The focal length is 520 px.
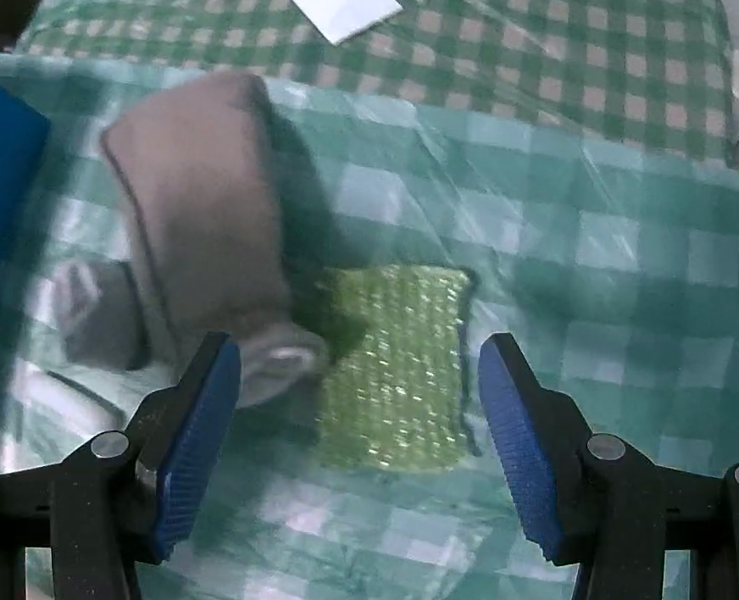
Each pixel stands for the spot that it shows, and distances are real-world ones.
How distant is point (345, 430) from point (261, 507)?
6.9cm

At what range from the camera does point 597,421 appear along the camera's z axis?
0.826 feet

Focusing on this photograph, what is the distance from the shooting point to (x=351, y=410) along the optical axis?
0.846 ft

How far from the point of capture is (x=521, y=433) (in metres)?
0.093

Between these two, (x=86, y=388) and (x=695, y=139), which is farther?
(x=695, y=139)

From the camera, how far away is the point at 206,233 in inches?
9.19

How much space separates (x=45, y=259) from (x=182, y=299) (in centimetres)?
15.2

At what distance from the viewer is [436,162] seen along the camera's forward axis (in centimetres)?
27.8

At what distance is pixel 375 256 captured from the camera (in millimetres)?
278

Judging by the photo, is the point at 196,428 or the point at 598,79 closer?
the point at 196,428

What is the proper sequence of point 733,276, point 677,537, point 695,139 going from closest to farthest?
point 677,537 < point 733,276 < point 695,139

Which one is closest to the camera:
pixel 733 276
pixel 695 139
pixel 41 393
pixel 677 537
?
pixel 677 537

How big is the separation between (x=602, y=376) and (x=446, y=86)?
48.5 centimetres

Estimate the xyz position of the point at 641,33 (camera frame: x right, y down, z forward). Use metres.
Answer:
(0.386, -0.355, 0.588)

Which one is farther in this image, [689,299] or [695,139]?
[695,139]

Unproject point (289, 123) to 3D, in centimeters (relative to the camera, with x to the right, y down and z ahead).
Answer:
(-4.8, -10.3, 29.3)

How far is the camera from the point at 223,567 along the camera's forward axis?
26.8 centimetres

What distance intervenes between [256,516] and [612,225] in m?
0.251

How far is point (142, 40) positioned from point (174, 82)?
529 mm

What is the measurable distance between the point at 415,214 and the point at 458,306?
0.056 meters

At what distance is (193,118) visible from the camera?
0.880 feet

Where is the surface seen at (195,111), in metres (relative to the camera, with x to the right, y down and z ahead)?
(-0.100, -0.105, 0.271)

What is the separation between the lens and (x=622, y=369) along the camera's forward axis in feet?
0.828
